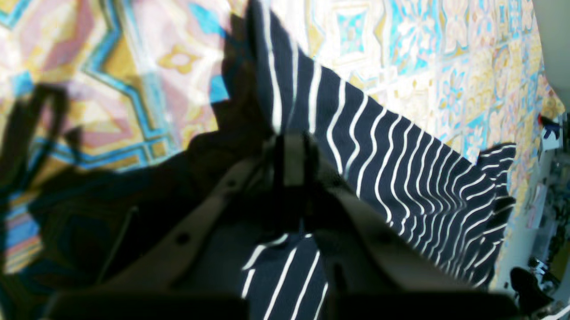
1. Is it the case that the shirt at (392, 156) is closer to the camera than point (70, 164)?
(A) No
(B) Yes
(A) No
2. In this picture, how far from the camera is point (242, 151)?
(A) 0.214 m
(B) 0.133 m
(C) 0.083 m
(B) 0.133 m
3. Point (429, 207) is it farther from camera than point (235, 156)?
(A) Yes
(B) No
(A) Yes
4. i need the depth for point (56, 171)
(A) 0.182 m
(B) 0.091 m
(B) 0.091 m
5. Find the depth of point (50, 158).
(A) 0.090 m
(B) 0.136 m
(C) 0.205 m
(A) 0.090 m
